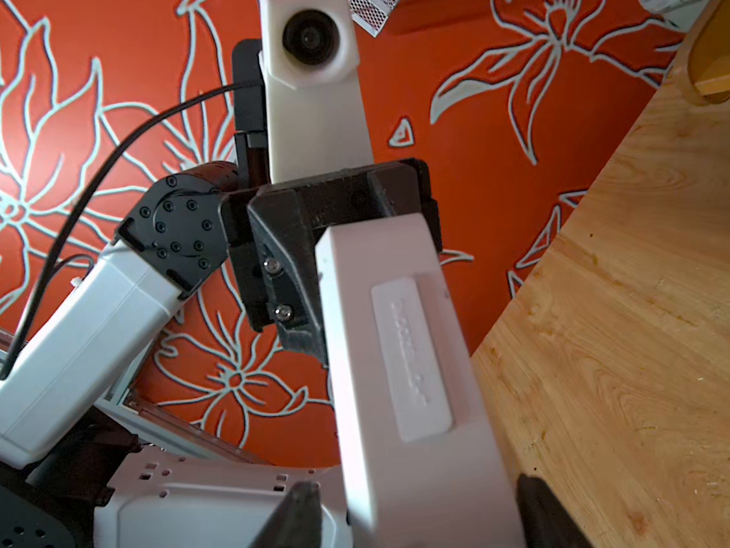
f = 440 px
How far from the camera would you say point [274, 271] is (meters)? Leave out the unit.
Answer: 0.179
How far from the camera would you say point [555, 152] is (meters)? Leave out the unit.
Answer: 0.626
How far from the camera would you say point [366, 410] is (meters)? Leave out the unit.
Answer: 0.088
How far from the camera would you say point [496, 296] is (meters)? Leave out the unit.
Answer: 0.689
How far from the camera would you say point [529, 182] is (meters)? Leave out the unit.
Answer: 0.639
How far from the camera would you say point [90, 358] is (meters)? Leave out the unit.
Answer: 0.320
